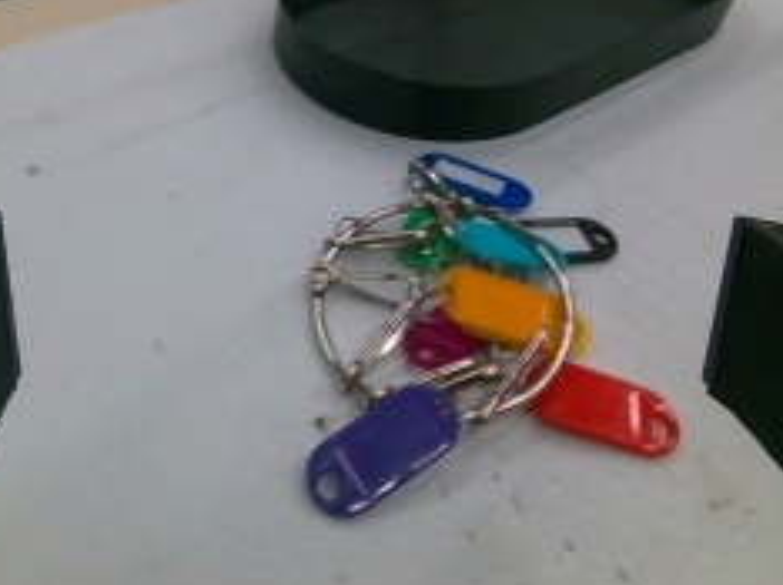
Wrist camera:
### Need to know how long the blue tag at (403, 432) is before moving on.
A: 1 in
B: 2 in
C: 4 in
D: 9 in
B: 2 in

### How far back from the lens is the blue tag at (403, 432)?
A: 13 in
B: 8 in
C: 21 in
B: 8 in

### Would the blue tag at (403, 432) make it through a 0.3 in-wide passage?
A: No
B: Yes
A: No

